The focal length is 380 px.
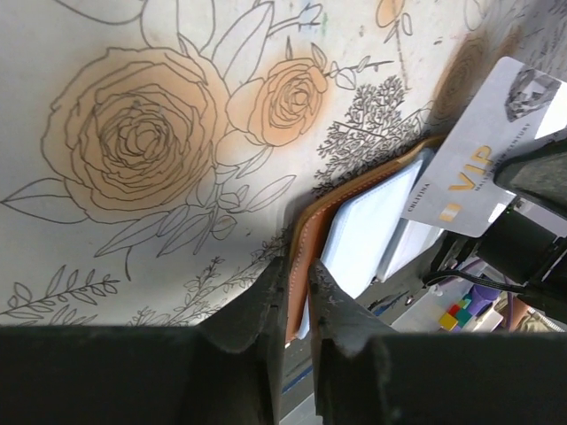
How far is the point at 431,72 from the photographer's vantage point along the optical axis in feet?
0.49

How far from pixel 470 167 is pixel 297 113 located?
0.11 m

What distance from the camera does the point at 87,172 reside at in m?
0.08

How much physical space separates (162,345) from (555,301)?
0.39m

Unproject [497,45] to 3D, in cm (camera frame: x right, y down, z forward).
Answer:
(10.3, -8.0, 17.8)

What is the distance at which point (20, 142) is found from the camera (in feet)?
0.22

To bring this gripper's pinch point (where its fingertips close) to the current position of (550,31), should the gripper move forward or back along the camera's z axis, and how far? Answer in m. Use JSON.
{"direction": "forward", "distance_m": 0.068}

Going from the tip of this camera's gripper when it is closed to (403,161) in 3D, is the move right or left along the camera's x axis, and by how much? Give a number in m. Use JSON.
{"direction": "right", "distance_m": 0.048}

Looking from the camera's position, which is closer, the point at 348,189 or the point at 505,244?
the point at 348,189

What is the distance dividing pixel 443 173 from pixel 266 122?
109 millimetres

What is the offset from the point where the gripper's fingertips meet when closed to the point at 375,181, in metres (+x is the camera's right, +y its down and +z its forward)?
(0.033, -0.033, 0.008)

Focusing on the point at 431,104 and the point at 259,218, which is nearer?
the point at 259,218

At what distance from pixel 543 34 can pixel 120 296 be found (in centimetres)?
25.6

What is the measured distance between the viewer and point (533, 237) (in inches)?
13.96

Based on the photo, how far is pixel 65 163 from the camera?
7.5cm

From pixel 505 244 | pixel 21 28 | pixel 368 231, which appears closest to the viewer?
pixel 21 28

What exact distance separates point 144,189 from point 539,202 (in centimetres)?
18.2

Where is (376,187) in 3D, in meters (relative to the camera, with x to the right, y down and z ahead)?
(0.038, -0.010, 0.155)

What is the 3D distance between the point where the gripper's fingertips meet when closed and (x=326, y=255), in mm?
16

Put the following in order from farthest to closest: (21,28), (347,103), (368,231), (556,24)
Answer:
(556,24) > (368,231) > (347,103) > (21,28)

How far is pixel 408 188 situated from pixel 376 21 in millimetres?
88

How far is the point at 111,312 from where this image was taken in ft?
0.35

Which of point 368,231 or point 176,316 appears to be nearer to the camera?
point 176,316

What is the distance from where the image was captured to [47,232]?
80 mm

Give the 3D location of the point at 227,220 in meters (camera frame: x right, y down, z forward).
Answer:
(-0.017, 0.003, 0.117)

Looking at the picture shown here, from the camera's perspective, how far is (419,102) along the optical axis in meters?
0.16

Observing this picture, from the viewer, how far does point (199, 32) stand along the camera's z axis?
77 mm
